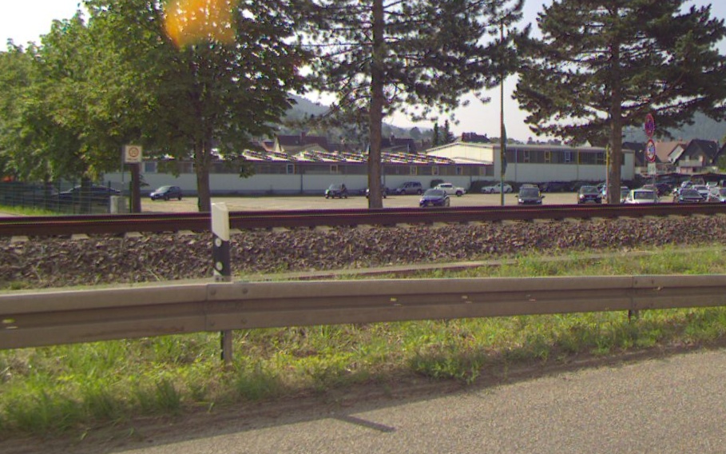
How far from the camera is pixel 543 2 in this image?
105ft

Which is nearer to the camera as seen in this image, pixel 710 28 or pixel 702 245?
pixel 702 245

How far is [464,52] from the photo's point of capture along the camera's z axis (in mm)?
28026

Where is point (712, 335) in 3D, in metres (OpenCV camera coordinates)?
(3.08, 0.91, 6.91)

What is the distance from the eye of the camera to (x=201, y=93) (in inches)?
1091

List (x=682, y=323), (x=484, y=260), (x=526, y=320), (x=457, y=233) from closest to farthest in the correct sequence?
(x=682, y=323), (x=526, y=320), (x=484, y=260), (x=457, y=233)

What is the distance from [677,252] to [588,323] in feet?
13.7

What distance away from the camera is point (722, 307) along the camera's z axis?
7.85 metres

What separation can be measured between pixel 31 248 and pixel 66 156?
3380 centimetres

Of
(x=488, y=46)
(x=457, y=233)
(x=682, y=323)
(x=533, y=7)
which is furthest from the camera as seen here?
(x=533, y=7)

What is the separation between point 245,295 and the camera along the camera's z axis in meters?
5.42

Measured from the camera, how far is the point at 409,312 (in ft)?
19.9

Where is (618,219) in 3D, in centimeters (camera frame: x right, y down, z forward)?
(417, -13, 1271)

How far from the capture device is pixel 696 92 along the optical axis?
33524 millimetres

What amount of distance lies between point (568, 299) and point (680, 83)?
89.9ft

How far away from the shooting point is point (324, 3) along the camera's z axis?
2595 centimetres

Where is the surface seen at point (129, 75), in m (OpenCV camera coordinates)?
(-7.27, -4.55, 24.56)

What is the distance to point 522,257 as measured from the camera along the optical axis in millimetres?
9918

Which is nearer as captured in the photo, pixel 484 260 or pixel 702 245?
pixel 484 260

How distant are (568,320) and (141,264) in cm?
458

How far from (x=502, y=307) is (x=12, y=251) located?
532 centimetres

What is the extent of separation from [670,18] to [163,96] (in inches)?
776

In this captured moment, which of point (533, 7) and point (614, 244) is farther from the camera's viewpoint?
point (533, 7)
